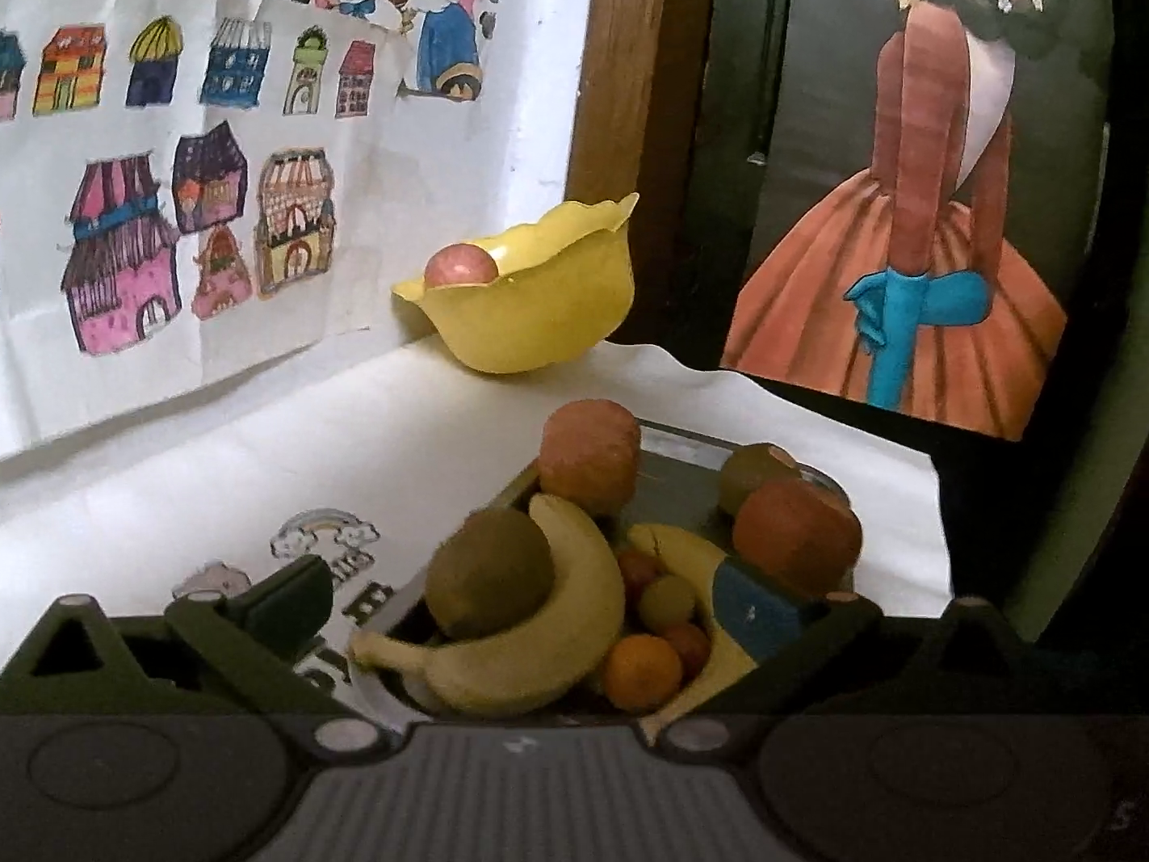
Copying the photo's arrangement of the kiwi seen at (488, 575) and the orange dress seen at (896, 214) onto a shelf, which side would the orange dress seen at (896, 214) occupy, right or left?
right

If the orange dress seen at (896, 214) is tapped gently on its right side as the camera sees it, so it shifts a bit, are the kiwi seen at (488, 575) and the orange dress seen at (896, 214) closer together or further apart afterwards?
closer together

If you read the image row by row starting at the top edge, which of the orange dress seen at (896, 214) or the kiwi seen at (488, 575) comes up first?
the orange dress

